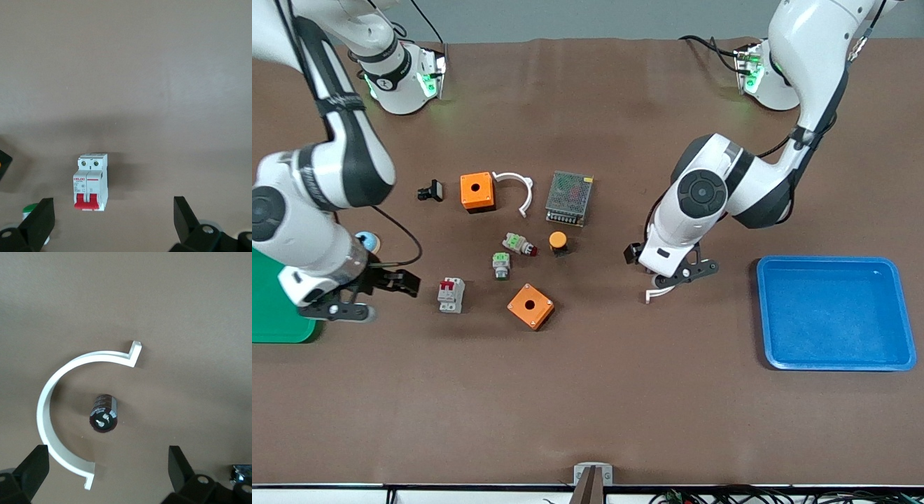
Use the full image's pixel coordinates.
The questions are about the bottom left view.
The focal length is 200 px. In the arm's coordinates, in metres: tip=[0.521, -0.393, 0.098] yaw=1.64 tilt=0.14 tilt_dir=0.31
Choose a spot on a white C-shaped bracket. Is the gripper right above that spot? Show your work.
White C-shaped bracket: at (43, 411)
Spot straight below the gripper: (109, 427)
Offset right in the picture: about -0.077 m
Offset up in the picture: about 0.010 m
Picture right, in the arm's axes = (cos(yaw), sin(yaw)) = (cos(1.64), sin(1.64)) = (-0.069, 0.998)
Picture up, in the arm's axes = (-sin(yaw), cos(yaw)) = (-0.998, -0.069)
Move = offset right * picture right + offset up * picture up = -0.077 * (-0.069, 0.998) + 0.010 * (-0.998, -0.069) = (-0.005, -0.078) m
Goal = tip + move = (0.521, -0.393) + (-0.005, -0.078) = (0.516, -0.471) m
Length of the move = sqrt((-0.005)^2 + (-0.078)^2) = 0.078 m
Lined up (within 0.02 m)? 0.078 >= 0.02, so no
